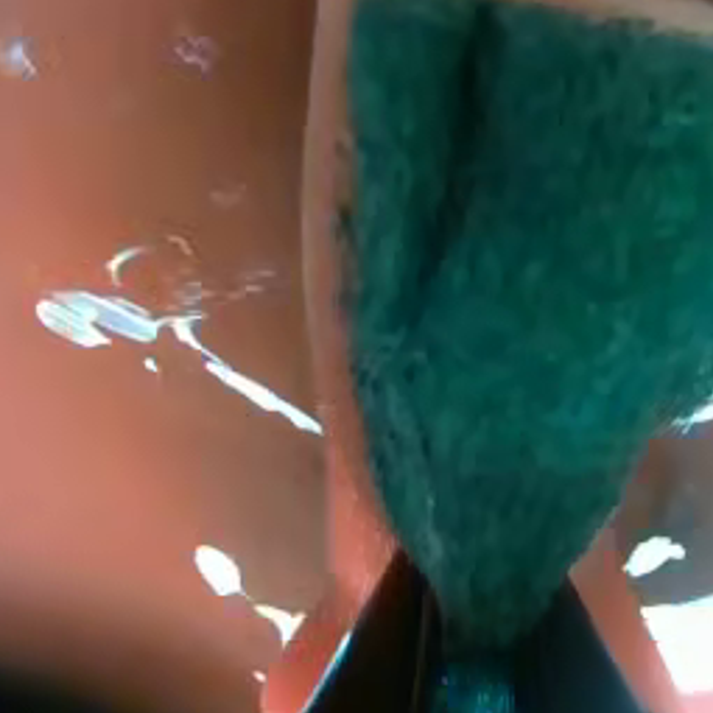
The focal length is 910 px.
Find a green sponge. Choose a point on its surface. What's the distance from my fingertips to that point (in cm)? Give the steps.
Where the fingertips would meet: pixel (464, 594), depth ≈ 9.5 cm
Green sponge: pixel (627, 213), depth ≈ 8.0 cm
Forward = object depth − fingertip depth = 8.0 − 9.5 = -1.5 cm
Right of the fingertips ≈ 1.5 cm
Down from the fingertips ≈ -3.9 cm
Total distance = √(forward² + right² + down²) = √((-1.5)² + 1.5² + (-3.9)²) = 4.4 cm
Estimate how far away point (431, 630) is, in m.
0.075
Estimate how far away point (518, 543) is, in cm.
8.0
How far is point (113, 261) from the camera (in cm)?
11.1
